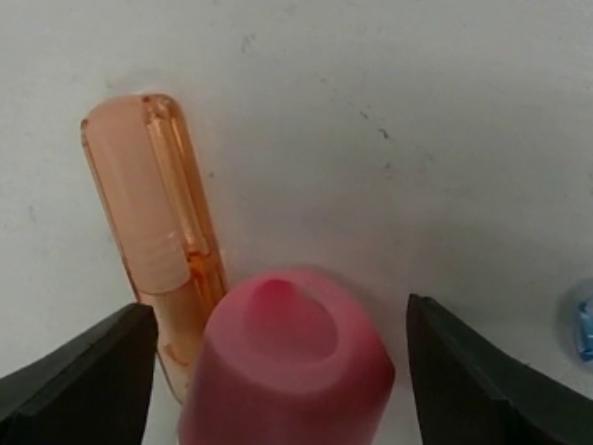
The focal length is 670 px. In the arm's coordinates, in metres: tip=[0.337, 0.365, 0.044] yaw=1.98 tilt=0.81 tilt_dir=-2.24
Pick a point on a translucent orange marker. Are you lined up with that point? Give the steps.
Translucent orange marker: pixel (135, 135)
Where the gripper would land if lowered straight down: (281, 315)
Error right in the picture ≈ -0.039 m
Error up in the picture ≈ 0.040 m
Picture right, in the arm's axes = (cos(yaw), sin(yaw)) = (cos(1.98), sin(1.98)) = (-0.398, 0.917)
Picture up, in the arm's axes = (-sin(yaw), cos(yaw)) = (-0.917, -0.398)
Move = error right × picture right + error up × picture up = -0.039 × (-0.398, 0.917) + 0.040 × (-0.917, -0.398) = (-0.021, -0.052) m
New position = tip + move = (0.337, 0.365) + (-0.021, -0.052) = (0.316, 0.313) m
Distance to move = √((-0.021)² + (-0.052)²) = 0.056 m
Lined up (within 0.02 m)? 0.056 ≥ 0.02, so no
